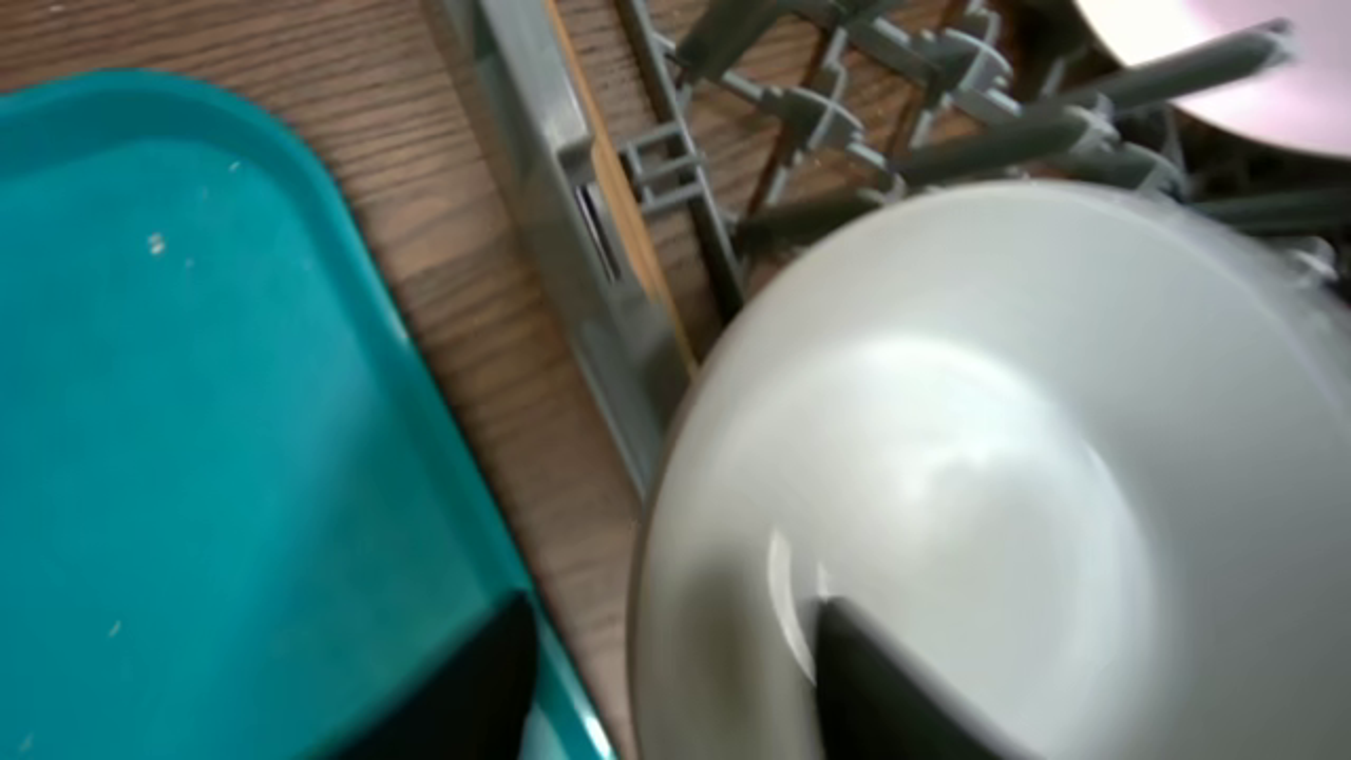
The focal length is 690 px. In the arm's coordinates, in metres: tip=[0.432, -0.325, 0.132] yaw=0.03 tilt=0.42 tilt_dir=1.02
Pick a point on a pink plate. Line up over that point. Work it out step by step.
Pink plate: at (1288, 106)
Going straight down, the gripper lands at: (664, 611)
Error right in the image: about 0.179 m
Error up in the image: about 0.097 m
Image right, in the arm's axes = (cos(yaw), sin(yaw)) = (cos(0.03), sin(0.03)) = (1.000, 0.030)
Image up, in the arm's axes = (-sin(yaw), cos(yaw)) = (-0.030, 1.000)
Move = error right * image right + error up * image up = 0.179 * (1.000, 0.030) + 0.097 * (-0.030, 1.000) = (0.176, 0.102) m
Target = tip + move = (0.432, -0.325) + (0.176, 0.102) = (0.608, -0.223) m
Distance to move = sqrt(0.176^2 + 0.102^2) = 0.203 m
Lined up already (within 0.02 m)? 0.203 >= 0.02, so no
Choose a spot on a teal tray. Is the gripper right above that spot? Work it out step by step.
Teal tray: at (260, 556)
Going straight down, the gripper lands at: (664, 611)
Error right in the image: about -0.096 m
Error up in the image: about -0.033 m, ignoring height (the point only appears above the landing spot because of the viewpoint)
Image right, in the arm's axes = (cos(yaw), sin(yaw)) = (cos(0.03), sin(0.03)) = (1.000, 0.030)
Image up, in the arm's axes = (-sin(yaw), cos(yaw)) = (-0.030, 1.000)
Move = error right * image right + error up * image up = -0.096 * (1.000, 0.030) + (-0.033) * (-0.030, 1.000) = (-0.095, -0.036) m
Target = tip + move = (0.432, -0.325) + (-0.095, -0.036) = (0.337, -0.361) m
Distance to move = sqrt((-0.095)^2 + (-0.036)^2) = 0.102 m
Lined up (within 0.02 m)? 0.102 >= 0.02, so no
